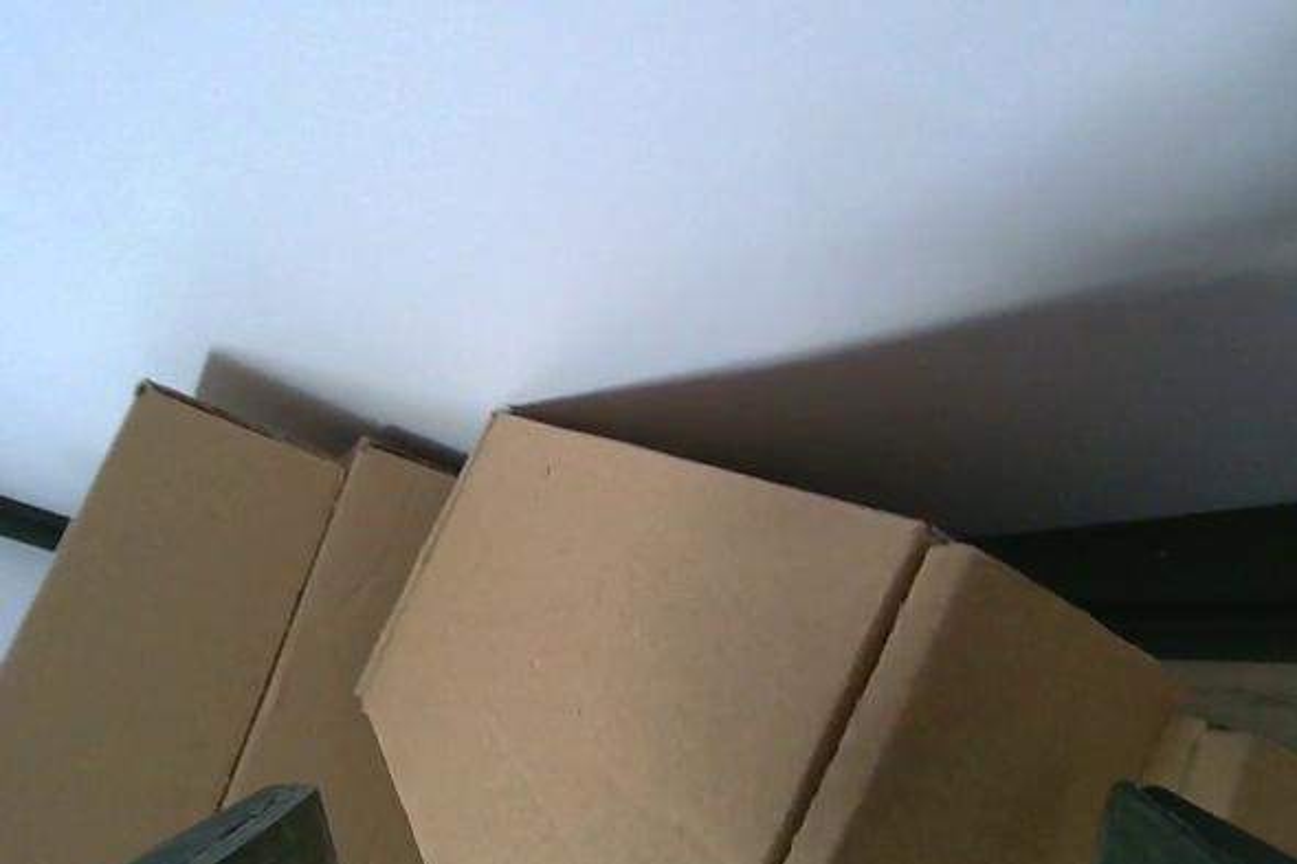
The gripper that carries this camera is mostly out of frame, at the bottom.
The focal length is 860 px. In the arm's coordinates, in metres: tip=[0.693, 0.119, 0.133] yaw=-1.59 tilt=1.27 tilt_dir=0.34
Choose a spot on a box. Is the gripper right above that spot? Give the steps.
Box: at (755, 759)
Going straight down, the gripper lands at: (739, 845)
Offset right in the image ~ 0.003 m
Offset up in the image ~ 0.009 m
Image right, in the arm's axes = (cos(yaw), sin(yaw)) = (cos(-1.59), sin(-1.59)) = (-0.019, -1.000)
Image up, in the arm's axes = (-sin(yaw), cos(yaw)) = (1.000, -0.019)
Move = offset right * image right + offset up * image up = 0.003 * (-0.019, -1.000) + 0.009 * (1.000, -0.019) = (0.009, -0.003) m
Target = tip + move = (0.693, 0.119) + (0.009, -0.003) = (0.702, 0.116) m
Distance to move = sqrt(0.009**2 + (-0.003)**2) = 0.009 m
Lined up (within 0.02 m)? 0.009 < 0.02, so yes
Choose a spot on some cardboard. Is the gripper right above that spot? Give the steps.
Cardboard: at (148, 638)
Going straight down, the gripper lands at: (739, 845)
Offset right in the image ~ -0.190 m
Offset up in the image ~ 0.092 m
Image right, in the arm's axes = (cos(yaw), sin(yaw)) = (cos(-1.59), sin(-1.59)) = (-0.019, -1.000)
Image up, in the arm's axes = (-sin(yaw), cos(yaw)) = (1.000, -0.019)
Move = offset right * image right + offset up * image up = -0.190 * (-0.019, -1.000) + 0.092 * (1.000, -0.019) = (0.096, 0.188) m
Target = tip + move = (0.693, 0.119) + (0.096, 0.188) = (0.789, 0.307) m
Distance to move = sqrt(0.096**2 + 0.188**2) = 0.211 m
Lined up (within 0.02 m)? 0.211 >= 0.02, so no
